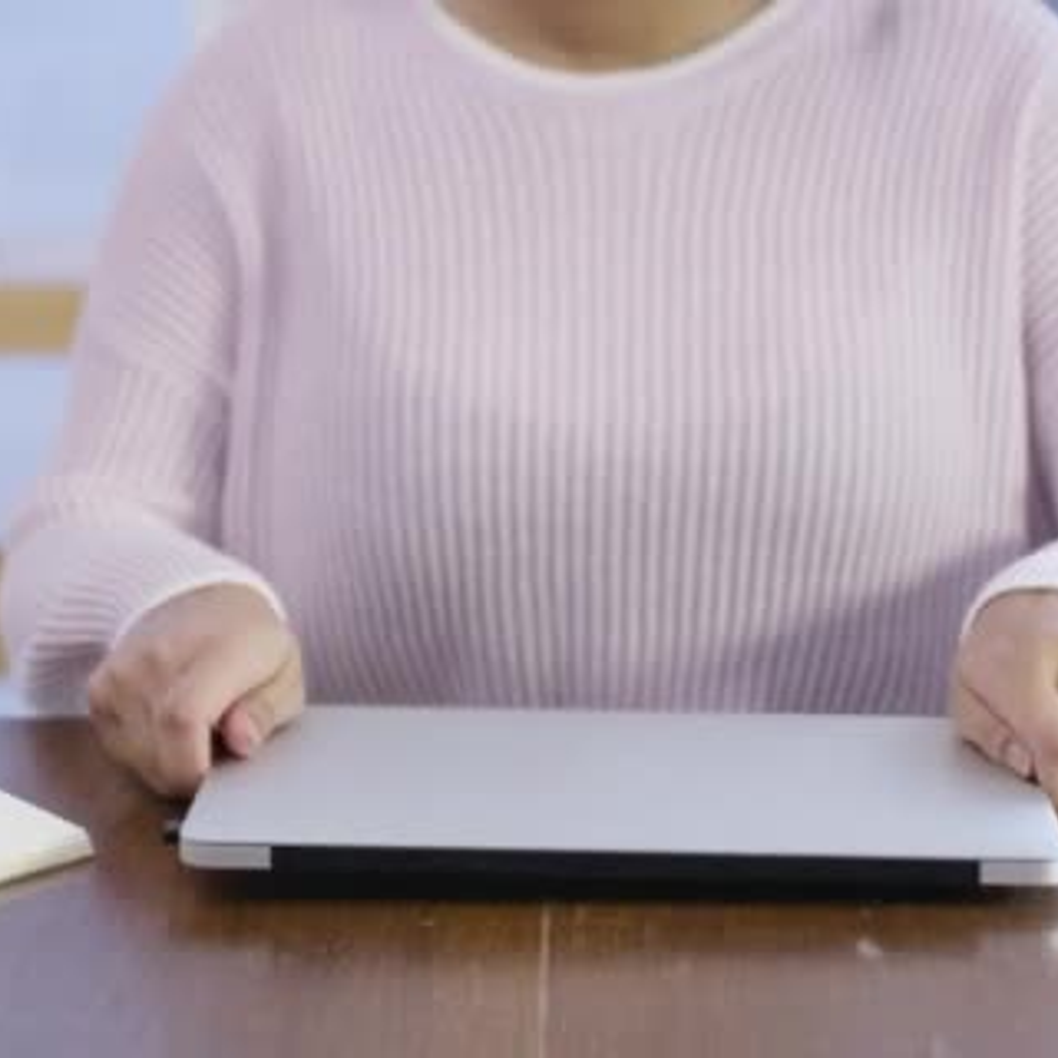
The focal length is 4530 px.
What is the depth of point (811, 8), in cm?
215.8
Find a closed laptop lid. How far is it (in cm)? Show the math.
Location: (626, 795)
Endpoints: (203, 795), (1049, 808)
Span in pixels = √((1049 − 203)² + (808 − 795)²) = 846 px
Physical span ≈ 32.0 cm
Distance from the camera = focal length × physical span / span in pixels = 4530 × 32.0 / 846 = 171.3 cm
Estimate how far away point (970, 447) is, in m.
2.101
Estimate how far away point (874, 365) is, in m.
2.084
